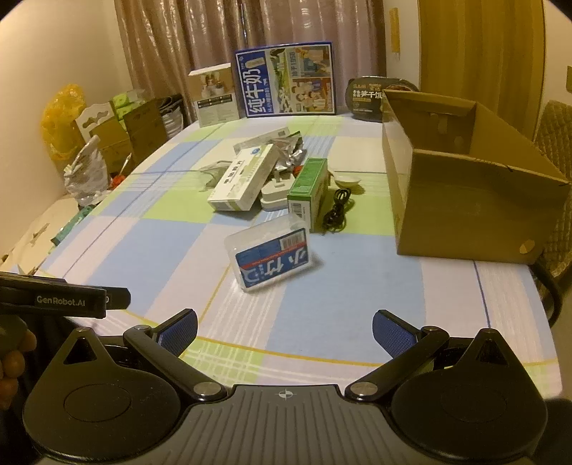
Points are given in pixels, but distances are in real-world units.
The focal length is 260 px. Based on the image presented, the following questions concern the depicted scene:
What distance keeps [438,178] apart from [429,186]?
0.013 meters

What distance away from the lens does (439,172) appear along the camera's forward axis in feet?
0.699

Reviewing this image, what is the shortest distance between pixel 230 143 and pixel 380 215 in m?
0.433

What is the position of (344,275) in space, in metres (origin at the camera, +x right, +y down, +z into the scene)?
(0.065, 0.030, 0.284)

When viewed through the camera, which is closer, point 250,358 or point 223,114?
point 250,358

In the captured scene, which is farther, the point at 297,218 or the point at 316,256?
the point at 316,256

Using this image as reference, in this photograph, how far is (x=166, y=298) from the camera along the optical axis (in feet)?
0.939

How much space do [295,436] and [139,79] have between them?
227.7cm

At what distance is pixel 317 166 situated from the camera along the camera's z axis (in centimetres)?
36.4

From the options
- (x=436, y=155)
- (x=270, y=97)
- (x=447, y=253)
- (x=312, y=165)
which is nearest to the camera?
(x=436, y=155)

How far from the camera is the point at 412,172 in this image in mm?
224

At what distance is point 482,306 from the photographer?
0.224 metres

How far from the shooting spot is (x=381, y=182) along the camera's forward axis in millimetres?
421

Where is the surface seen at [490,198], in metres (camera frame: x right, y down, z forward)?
(0.210, -0.050, 0.210)

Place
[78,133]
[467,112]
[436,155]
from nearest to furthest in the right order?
[436,155]
[467,112]
[78,133]

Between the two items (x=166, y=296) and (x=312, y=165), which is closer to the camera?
(x=166, y=296)

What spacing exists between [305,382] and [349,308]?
8.5 cm

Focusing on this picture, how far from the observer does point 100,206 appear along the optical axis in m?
0.492

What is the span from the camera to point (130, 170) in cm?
117.4

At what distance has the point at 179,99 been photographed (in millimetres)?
1494

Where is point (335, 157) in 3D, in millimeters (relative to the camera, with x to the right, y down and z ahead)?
(100, -176, 498)

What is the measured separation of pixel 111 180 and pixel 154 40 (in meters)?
1.139

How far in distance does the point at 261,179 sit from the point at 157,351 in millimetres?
343
